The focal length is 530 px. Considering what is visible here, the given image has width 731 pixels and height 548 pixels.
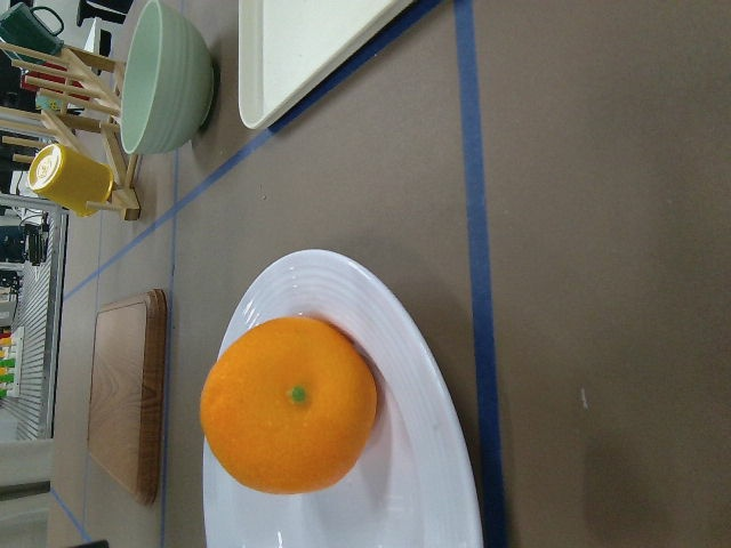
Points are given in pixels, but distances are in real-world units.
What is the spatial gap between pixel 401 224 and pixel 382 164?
0.036 meters

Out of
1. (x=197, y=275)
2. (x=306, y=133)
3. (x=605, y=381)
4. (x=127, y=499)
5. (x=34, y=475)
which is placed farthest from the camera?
(x=34, y=475)

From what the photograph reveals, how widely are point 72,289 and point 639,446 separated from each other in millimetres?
1149

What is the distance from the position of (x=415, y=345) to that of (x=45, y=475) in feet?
5.878

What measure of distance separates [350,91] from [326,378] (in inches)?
6.41

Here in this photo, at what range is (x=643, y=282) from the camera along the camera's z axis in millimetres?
155

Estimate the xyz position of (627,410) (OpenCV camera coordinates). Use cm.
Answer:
(7.7, 4.1, 15.5)

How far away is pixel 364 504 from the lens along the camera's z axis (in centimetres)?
24.1

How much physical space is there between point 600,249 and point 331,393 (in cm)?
11.4

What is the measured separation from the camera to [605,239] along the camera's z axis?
0.165 m

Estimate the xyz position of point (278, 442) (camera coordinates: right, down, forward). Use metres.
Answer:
(-0.035, 0.068, 0.211)

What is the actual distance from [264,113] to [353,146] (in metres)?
0.117

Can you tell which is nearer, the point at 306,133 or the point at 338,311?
the point at 338,311

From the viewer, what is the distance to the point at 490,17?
212mm

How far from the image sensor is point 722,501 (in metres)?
0.134

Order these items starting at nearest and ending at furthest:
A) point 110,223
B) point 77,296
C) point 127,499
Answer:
1. point 127,499
2. point 110,223
3. point 77,296

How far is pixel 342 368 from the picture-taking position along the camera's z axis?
0.715ft

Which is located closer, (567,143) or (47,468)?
(567,143)

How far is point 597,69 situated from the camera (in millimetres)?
172

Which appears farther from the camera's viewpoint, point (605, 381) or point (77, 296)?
point (77, 296)

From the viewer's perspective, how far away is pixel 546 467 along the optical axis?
175 millimetres

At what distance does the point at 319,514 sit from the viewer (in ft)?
0.885

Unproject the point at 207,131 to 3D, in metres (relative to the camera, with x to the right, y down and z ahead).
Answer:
(-0.145, -0.128, 0.481)
